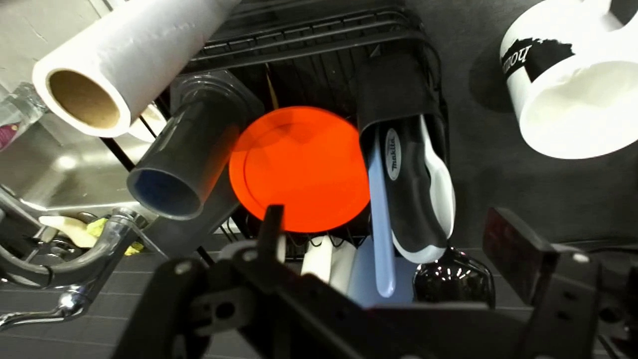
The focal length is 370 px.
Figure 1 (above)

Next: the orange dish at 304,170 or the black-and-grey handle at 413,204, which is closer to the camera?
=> The black-and-grey handle
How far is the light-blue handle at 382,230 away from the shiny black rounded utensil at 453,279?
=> 6.7 cm
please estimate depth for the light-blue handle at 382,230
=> 25.3 cm
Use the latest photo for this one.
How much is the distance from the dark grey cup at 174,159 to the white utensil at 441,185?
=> 20.7 cm
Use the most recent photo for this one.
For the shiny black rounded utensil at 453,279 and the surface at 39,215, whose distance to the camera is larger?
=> The surface at 39,215
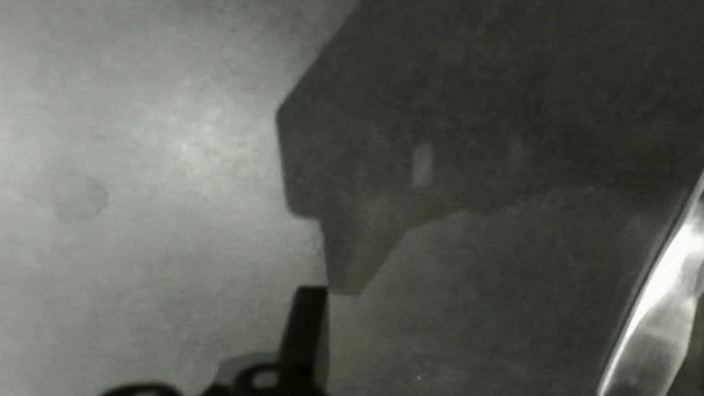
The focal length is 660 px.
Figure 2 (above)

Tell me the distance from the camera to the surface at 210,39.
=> 14.9 cm
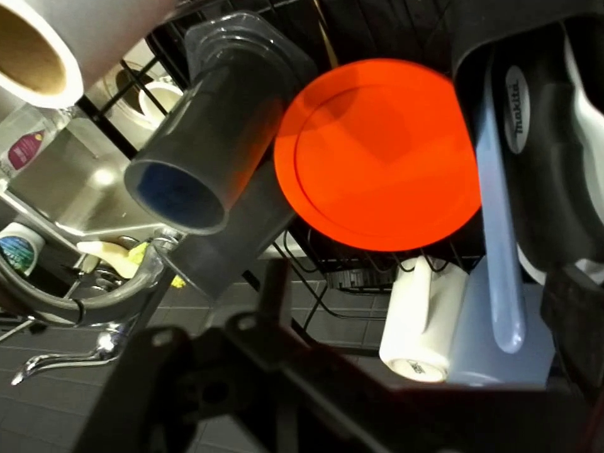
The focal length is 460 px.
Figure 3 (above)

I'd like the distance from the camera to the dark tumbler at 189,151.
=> 26.3 cm
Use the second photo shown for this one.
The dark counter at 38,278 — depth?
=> 18.1 cm
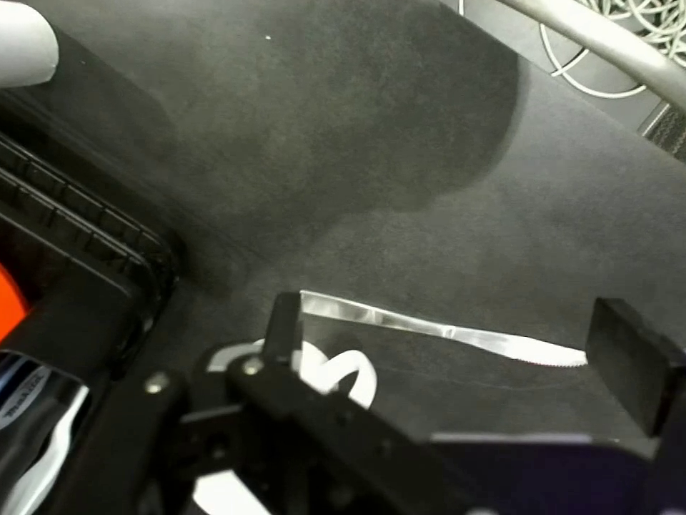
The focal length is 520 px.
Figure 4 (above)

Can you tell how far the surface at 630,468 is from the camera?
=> 8.6 cm
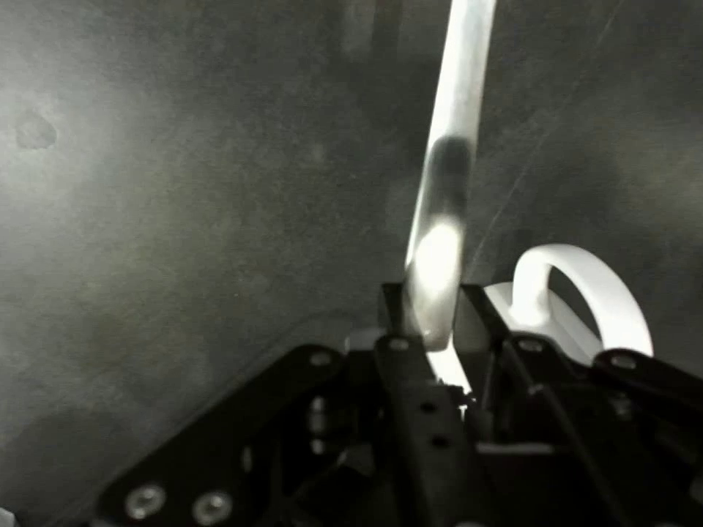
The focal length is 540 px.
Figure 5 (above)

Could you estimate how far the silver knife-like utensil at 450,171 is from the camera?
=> 15.3 cm
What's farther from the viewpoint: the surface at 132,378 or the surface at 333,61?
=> The surface at 132,378
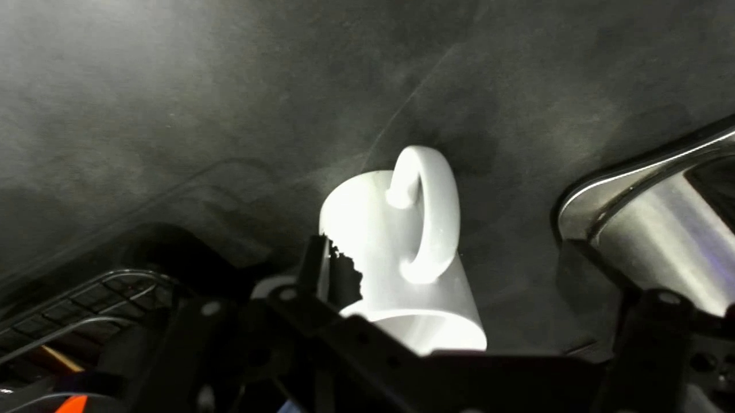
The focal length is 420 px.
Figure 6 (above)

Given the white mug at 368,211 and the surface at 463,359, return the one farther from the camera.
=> The white mug at 368,211
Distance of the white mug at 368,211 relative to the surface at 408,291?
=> 5.7 cm
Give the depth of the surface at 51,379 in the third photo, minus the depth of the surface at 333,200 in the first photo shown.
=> 47.4 cm
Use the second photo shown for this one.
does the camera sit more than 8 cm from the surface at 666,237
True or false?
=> True
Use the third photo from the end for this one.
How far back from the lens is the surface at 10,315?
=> 36.1 cm
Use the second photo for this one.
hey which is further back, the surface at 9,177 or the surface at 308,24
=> The surface at 9,177
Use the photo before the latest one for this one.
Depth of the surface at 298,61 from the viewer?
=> 20.2 cm
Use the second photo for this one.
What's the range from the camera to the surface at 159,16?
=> 14.8 cm
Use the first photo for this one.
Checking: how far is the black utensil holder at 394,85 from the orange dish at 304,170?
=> 17.6 cm
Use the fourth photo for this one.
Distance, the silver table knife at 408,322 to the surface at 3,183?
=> 29.6 cm
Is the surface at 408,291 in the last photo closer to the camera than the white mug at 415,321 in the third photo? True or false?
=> True
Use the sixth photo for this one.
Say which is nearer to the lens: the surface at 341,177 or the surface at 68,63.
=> The surface at 68,63
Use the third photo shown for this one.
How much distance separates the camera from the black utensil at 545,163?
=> 18.2 cm
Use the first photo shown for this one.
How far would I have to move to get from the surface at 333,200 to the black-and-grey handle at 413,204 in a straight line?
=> 17.0 cm
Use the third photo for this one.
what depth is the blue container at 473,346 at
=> 37.7 cm
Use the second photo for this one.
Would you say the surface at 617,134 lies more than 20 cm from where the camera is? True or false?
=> False
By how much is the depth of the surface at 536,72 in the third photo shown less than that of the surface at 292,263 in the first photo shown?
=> 37.0 cm
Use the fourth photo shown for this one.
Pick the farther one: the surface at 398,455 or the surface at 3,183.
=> The surface at 3,183
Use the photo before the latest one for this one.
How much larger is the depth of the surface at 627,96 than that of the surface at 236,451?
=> 14.6 cm
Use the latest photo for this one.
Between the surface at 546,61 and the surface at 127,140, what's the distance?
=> 23.8 cm
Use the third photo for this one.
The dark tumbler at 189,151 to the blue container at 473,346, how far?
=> 27.5 cm
